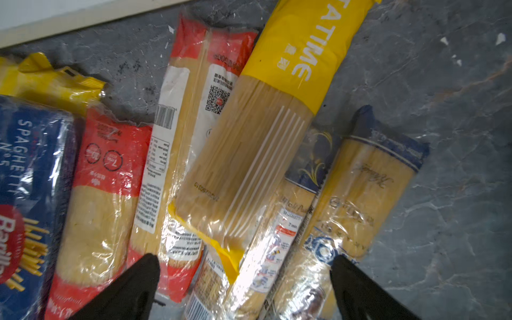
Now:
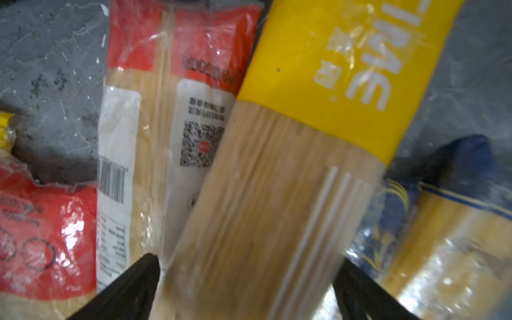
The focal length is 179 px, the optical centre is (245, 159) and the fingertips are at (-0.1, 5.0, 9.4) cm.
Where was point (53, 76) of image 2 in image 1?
[133, 63]
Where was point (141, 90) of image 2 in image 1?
[190, 68]
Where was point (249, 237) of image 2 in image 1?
[240, 139]
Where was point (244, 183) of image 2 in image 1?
[239, 112]
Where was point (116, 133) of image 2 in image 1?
[172, 90]
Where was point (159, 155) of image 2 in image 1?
[195, 103]
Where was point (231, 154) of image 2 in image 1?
[234, 99]
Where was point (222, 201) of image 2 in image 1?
[227, 122]
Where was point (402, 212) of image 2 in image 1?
[328, 147]
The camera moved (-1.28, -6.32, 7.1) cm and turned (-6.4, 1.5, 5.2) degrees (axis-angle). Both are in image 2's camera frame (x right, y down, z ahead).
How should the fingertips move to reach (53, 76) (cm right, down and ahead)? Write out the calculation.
Match in image 1: (133, 63)
Lens distortion: small
Without the rotation = (133, 63) rotated by (6.4, -1.5, -5.2) degrees = (108, 45)
Parallax in x = 108 - 53 = 55 px
Pixels from centre = 108 - 245 = -137 px
Depth = (focal length * move right - pixels from centre * move ahead) / parallax = (179 * (-1.28) - (-137) * 7.1) / 55 = (-229.12 - (-972.7)) / 55 = 743.58 / 55 = 13.5 cm
Right of the camera ~ -14.4 cm
Down from the camera ~ -5.9 cm
From the fingertips = (right, down, depth) - fingertips = (-14.4, -5.9, 13.5) - (-0.1, 5.0, 9.4) = (-14.3, -10.9, 4.1) cm
Between the fingers? no
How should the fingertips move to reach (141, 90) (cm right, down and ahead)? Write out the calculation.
Match in image 1: (190, 68)
Lens distortion: small, but non-square pixels can throw off triangulation
Depth by eye ~ 9.0 cm
Right of the camera ~ -5.2 cm
Down from the camera ~ -3.3 cm
From the fingertips = (right, down, depth) - fingertips = (-5.2, -3.3, 9.0) - (-0.1, 5.0, 9.4) = (-5.1, -8.3, -0.4) cm
Between the fingers? no
